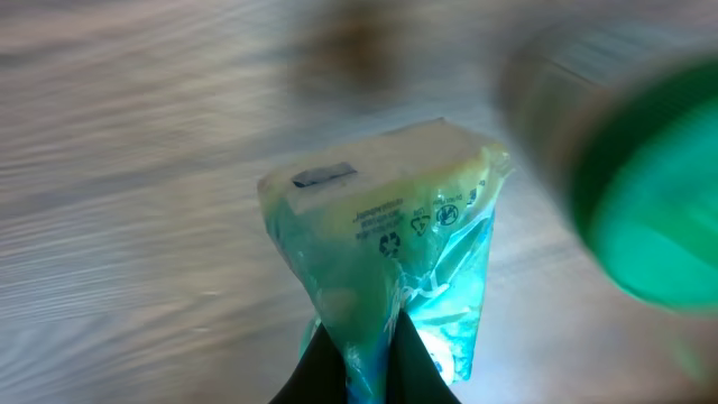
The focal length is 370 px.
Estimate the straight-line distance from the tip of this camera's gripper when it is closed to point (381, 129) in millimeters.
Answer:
97

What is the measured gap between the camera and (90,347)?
26.2cm

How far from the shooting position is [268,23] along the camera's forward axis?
0.142m

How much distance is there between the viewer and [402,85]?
0.154m

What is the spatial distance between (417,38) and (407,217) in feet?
0.336

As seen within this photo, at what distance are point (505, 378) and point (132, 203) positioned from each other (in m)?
0.270

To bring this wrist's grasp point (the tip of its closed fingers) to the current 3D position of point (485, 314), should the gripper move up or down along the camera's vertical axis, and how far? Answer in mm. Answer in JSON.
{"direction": "down", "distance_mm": 37}

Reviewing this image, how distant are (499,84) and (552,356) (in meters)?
0.197

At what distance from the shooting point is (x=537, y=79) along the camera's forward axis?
0.493 feet

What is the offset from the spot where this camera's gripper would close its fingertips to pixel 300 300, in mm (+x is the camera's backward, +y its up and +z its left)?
(-132, -27, 36)

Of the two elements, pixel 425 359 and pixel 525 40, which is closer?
pixel 425 359

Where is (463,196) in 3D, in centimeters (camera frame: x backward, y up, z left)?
(-7.2, 0.1, -2.0)

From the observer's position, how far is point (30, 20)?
0.474 feet

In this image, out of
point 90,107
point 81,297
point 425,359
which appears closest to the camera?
point 425,359

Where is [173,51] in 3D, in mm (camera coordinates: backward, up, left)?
(-149, 62, 77)

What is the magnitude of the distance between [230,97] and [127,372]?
246mm

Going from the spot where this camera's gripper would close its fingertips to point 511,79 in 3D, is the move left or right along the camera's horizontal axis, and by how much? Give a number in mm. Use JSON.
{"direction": "right", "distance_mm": 64}

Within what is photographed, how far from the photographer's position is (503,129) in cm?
16.3

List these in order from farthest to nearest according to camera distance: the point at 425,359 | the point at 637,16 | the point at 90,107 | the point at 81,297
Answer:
the point at 81,297 → the point at 90,107 → the point at 637,16 → the point at 425,359

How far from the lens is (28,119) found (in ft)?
0.549

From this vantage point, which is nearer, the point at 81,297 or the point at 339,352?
the point at 339,352

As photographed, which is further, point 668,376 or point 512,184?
point 668,376

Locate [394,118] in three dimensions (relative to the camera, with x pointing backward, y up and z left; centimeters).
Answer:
(-16.2, 3.7, -1.5)

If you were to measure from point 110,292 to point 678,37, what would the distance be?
319mm

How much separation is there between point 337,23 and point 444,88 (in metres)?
0.051

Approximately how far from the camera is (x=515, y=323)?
9.15 inches

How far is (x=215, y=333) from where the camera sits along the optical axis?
24.9 cm
